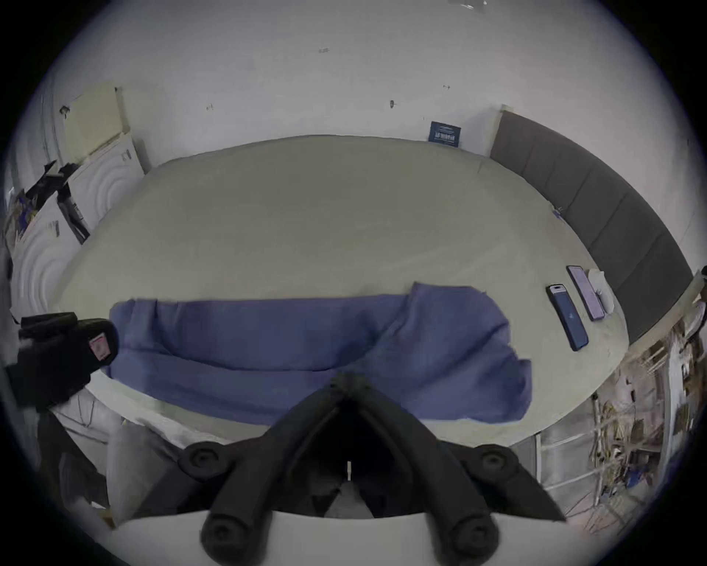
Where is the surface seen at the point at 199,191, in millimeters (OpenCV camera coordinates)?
(-484, -289, 502)

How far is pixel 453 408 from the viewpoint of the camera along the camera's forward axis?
16.7 centimetres

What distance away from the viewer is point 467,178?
1.915ft

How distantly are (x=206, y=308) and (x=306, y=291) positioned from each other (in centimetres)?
14.4

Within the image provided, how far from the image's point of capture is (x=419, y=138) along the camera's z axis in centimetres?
91.2

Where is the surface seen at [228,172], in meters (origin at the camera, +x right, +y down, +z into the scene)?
(-0.443, -0.393, 0.585)

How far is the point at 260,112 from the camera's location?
2.523 feet

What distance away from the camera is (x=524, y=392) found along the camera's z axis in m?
0.143

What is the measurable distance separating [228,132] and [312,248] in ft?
3.611

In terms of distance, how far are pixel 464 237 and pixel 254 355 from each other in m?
0.420

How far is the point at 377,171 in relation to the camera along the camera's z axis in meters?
0.559

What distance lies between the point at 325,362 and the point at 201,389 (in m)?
0.154

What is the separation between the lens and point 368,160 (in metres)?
0.624

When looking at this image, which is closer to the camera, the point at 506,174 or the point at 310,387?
the point at 310,387

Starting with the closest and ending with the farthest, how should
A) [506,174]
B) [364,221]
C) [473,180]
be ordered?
[364,221] → [473,180] → [506,174]

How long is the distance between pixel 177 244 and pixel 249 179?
0.975ft

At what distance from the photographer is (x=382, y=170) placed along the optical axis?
0.570 metres

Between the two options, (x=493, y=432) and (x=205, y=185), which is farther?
(x=205, y=185)

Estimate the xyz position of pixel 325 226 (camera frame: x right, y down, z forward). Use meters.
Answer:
(-0.052, -0.106, 0.380)

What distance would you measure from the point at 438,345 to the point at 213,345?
26.1 centimetres

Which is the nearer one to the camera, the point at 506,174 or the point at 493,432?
the point at 493,432

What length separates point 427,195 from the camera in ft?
1.572

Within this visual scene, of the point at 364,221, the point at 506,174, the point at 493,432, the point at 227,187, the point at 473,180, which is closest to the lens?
the point at 493,432
